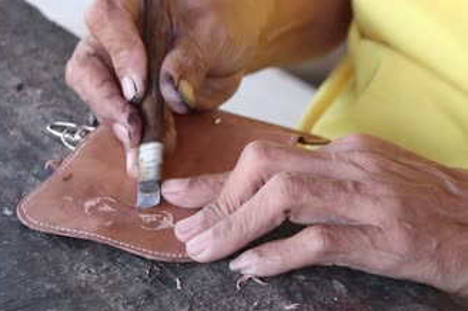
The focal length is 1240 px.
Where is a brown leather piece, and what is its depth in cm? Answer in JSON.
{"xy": [114, 194], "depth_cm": 69.4}
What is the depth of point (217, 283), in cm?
64.5
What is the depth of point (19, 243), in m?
0.668
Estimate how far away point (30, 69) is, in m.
0.835
